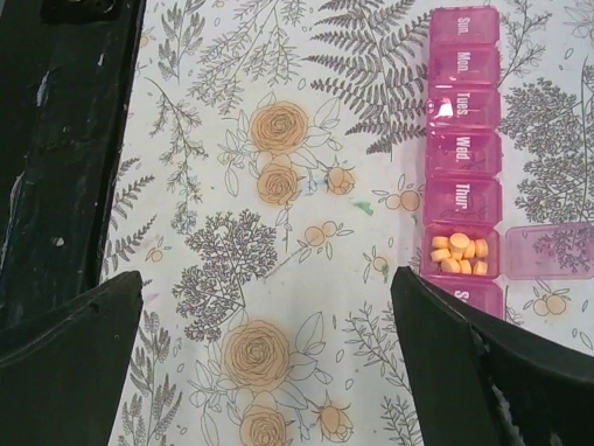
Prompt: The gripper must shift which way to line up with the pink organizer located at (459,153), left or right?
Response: Right

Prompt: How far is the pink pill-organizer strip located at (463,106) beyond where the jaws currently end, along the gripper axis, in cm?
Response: About 13.8 centimeters

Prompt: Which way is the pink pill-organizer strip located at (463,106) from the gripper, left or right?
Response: Right

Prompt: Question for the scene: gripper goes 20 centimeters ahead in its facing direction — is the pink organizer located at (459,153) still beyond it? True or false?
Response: False

